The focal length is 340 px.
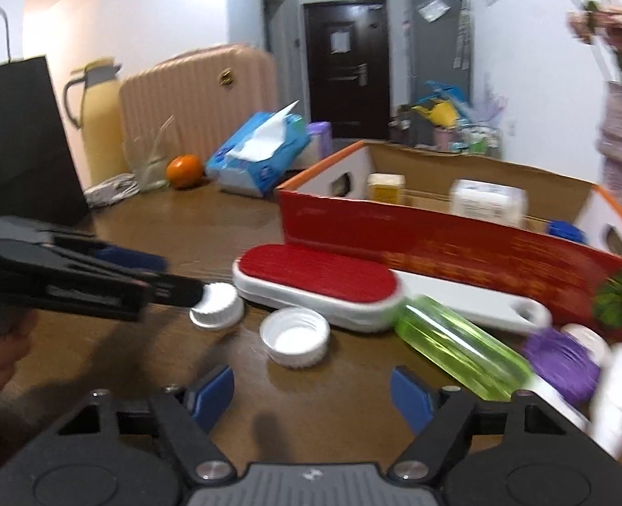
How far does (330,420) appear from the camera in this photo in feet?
0.531

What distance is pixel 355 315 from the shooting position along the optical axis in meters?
0.209

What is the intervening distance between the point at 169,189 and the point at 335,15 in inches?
182.59

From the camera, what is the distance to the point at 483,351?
0.162 meters

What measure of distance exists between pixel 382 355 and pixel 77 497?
0.614 ft

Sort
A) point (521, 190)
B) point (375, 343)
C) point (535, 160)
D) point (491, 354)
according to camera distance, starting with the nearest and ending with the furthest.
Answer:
point (491, 354) → point (375, 343) → point (521, 190) → point (535, 160)

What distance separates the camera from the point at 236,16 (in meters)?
2.395

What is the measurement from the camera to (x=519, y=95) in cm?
141.0

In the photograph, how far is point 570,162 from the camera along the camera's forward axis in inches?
37.43

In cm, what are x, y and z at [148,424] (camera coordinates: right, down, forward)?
(-4.6, 4.6, 7.7)

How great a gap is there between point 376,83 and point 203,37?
104.97 inches

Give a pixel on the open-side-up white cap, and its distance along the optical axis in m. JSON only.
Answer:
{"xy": [295, 337], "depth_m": 0.201}

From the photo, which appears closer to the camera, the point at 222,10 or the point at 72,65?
the point at 222,10

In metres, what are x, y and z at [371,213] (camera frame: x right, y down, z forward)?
(0.043, -0.028, 0.235)

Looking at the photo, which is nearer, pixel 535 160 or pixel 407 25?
pixel 535 160

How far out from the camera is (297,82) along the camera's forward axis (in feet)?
13.667

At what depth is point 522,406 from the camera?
0.072 metres

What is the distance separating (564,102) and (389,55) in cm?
372.1
